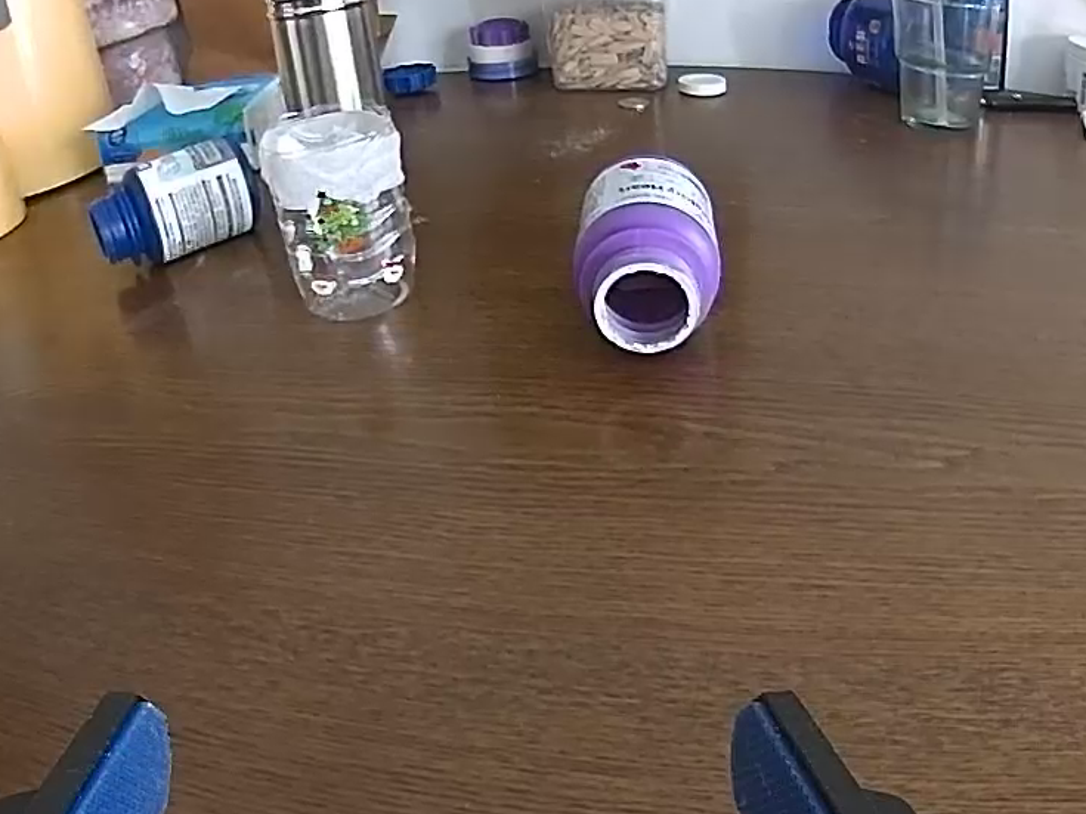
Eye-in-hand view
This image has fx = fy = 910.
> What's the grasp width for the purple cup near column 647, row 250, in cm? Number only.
5.9
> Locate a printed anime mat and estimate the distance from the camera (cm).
Printed anime mat not visible.
